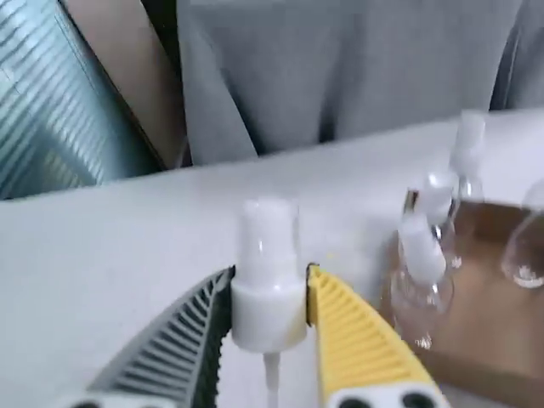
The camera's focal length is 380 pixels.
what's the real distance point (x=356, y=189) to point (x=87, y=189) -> 37.6 cm
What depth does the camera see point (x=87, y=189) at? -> 55.0 cm
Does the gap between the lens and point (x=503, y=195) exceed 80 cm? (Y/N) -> N
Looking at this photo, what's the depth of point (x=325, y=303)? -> 10.8 cm
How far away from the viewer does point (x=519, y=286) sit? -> 34.6 cm
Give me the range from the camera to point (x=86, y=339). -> 37.7 cm
